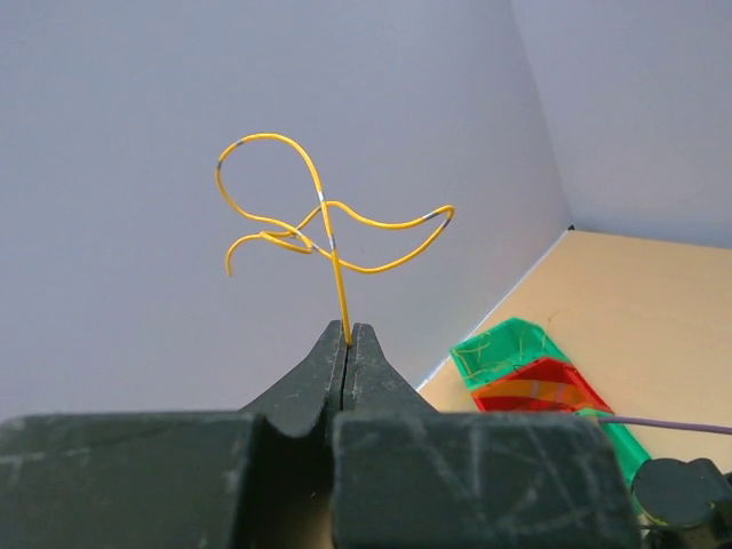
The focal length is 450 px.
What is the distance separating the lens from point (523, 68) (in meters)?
0.904

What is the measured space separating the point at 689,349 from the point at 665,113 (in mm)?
415

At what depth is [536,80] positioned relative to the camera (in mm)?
934

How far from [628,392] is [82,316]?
799mm

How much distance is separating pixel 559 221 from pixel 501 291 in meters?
0.243

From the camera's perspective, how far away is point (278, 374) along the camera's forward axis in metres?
0.728

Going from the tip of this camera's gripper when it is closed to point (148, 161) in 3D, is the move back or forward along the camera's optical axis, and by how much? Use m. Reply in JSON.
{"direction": "forward", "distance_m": 0.405}

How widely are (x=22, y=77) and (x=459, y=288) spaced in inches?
30.09

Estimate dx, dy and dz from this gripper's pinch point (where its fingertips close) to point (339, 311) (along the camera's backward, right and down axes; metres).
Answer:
(-0.625, -0.046, 0.037)

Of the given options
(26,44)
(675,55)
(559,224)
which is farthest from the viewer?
(559,224)

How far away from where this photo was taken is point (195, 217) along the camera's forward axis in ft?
1.973

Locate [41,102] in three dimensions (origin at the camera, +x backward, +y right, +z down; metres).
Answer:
(-0.482, -0.357, -0.194)

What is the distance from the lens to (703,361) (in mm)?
694

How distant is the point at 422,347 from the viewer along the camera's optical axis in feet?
3.004

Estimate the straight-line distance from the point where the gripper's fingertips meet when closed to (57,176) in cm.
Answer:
51.4

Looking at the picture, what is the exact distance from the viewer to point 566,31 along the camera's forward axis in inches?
32.40

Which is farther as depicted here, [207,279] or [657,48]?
[657,48]

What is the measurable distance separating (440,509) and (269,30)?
2.274 ft

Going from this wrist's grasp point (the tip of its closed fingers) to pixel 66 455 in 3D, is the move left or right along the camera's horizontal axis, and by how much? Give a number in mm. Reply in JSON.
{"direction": "left", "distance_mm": 16}

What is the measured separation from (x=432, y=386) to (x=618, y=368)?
0.341 m

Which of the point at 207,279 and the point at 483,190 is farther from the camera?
the point at 483,190

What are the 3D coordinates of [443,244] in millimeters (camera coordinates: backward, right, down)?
(-886, 146, -72)

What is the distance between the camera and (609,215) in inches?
39.99

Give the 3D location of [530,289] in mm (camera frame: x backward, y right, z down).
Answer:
(-1006, 362, 20)

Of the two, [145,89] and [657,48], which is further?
[657,48]

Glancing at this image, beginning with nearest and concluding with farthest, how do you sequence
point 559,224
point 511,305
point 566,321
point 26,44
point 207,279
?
point 26,44, point 207,279, point 566,321, point 511,305, point 559,224

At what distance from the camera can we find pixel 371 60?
70.7 centimetres
